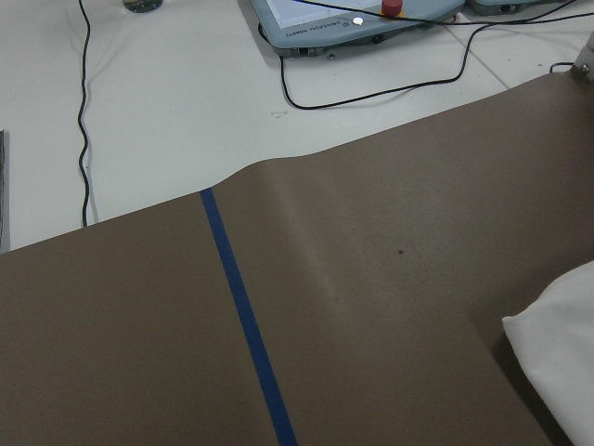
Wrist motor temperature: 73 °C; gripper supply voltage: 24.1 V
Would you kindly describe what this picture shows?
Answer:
A brown covering with a blue stripe lies over a white surface, with a white fabric-like item at the right and black cables and blue-grey devices near the top.
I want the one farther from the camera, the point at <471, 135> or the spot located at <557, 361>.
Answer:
the point at <471, 135>
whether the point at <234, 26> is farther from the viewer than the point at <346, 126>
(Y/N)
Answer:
Y
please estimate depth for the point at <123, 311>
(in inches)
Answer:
12.0in
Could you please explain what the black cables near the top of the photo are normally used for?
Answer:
Cables like these normally carry power or data to devices.
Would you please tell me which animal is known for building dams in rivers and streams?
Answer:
The beaver
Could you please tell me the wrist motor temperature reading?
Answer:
73 °C
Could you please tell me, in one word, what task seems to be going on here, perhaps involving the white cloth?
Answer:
Unclear
